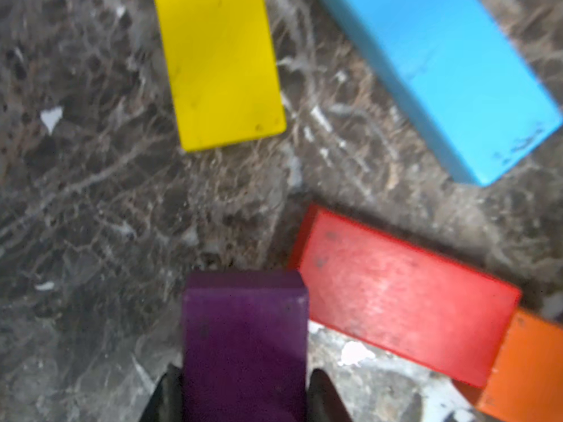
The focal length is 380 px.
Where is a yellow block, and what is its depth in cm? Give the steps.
Pixel: (212, 23)
Opposite edges: (160, 34), (267, 16)
Apparent span = √((267 − 160)² + (34 − 16)²) = 109 px
True span ≈ 3.0 cm
Depth = focal length × true span / apparent span = 380 × 3.0 / 109 = 10.5 cm
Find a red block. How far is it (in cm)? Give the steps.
Pixel: (402, 294)
Opposite edges: (294, 254), (502, 339)
Apparent span = √((502 − 294)² + (339 − 254)²) = 225 px
True span ≈ 6.2 cm
Depth = focal length × true span / apparent span = 380 × 6.2 / 225 = 10.5 cm
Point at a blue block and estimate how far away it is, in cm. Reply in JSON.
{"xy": [420, 17], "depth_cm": 10.4}
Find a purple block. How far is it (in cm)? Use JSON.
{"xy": [243, 330], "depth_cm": 8.6}
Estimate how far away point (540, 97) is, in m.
0.103
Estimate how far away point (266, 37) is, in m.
0.106
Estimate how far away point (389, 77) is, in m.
0.111
